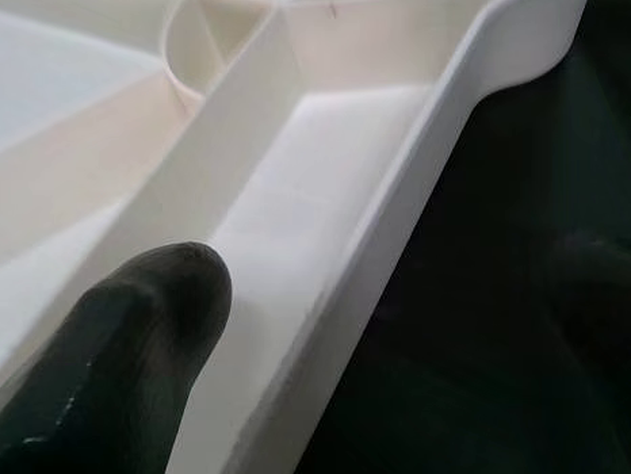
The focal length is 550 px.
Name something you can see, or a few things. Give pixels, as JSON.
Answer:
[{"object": "rim wall", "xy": [368, 278]}]

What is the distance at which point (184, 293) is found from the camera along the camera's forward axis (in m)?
0.082

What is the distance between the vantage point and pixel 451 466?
10.9cm

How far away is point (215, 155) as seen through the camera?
0.493 feet

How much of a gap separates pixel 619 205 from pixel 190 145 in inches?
4.63

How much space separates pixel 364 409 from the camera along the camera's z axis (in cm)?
11.9

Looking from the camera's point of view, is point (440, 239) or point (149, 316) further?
point (440, 239)

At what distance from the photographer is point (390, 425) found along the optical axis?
4.58 inches

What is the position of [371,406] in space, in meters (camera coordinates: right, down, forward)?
(0.012, 0.037, 0.119)

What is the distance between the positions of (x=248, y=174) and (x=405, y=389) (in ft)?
0.247

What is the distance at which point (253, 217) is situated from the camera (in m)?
0.149

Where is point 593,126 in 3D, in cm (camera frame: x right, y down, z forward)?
(8.5, -3.4, 16.0)

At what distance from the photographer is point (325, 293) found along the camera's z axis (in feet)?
0.325

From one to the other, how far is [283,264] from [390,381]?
1.49 inches

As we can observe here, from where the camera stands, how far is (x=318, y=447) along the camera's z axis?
117 millimetres

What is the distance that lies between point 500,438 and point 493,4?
0.110m

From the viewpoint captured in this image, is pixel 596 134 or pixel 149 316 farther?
pixel 596 134

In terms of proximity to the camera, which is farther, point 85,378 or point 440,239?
point 440,239
